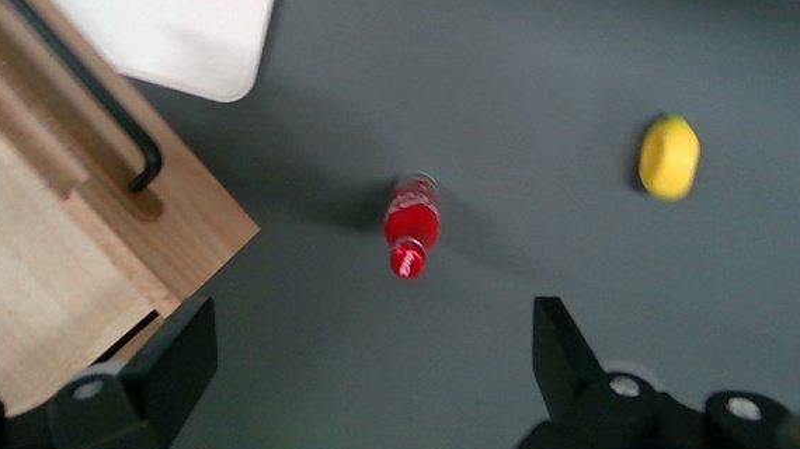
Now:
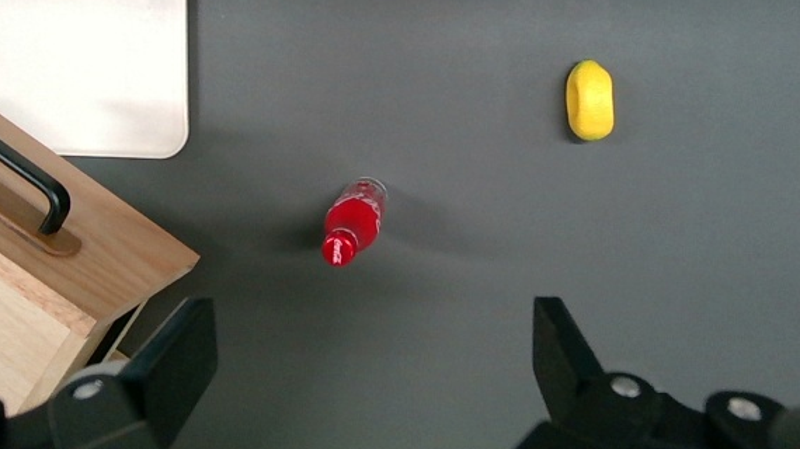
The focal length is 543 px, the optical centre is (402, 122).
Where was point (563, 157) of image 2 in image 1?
[623, 203]
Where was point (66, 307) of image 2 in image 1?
[152, 283]
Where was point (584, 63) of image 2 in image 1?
[673, 119]
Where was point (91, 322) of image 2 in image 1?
[175, 303]
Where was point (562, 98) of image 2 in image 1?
[638, 146]
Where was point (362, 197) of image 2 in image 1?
[426, 200]
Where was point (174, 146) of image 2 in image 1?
[235, 92]
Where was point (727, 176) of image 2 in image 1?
[773, 259]
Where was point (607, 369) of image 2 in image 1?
on the gripper
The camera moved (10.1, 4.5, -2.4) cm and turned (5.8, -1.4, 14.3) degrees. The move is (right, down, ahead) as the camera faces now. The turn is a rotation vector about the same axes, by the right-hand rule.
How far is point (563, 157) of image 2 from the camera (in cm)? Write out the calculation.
Match in image 1: (623, 203)
Lens distortion: small
With the camera's turn undone = (623, 203) rotated by (-5.8, 1.4, -14.3) degrees = (663, 200)
Disparity in x = 663 − 563 = 100 px
Pixels from centre = 663 − 402 = 261 px
Depth = (focal length × move right − pixels from centre × move ahead) ÷ disparity = (543 × 10.1 − 261 × (-2.4)) ÷ 100 = (5484.3 − (-626.4)) ÷ 100 = 6110.7 ÷ 100 = 61.1 cm
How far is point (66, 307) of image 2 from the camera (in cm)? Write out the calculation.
Match in image 1: (152, 283)
Lens distortion: small
With the camera's turn undone = (152, 283) rotated by (-5.8, 1.4, -14.3) degrees = (213, 400)
Disparity in x = 213 − 66 = 147 px
Pixels from centre = 213 − 402 = -189 px
Depth = (focal length × move right − pixels from centre × move ahead) ÷ disparity = (543 × 10.1 − (-189) × (-2.4)) ÷ 147 = (5484.3 − 453.6) ÷ 147 = 5030.7 ÷ 147 = 34.2 cm
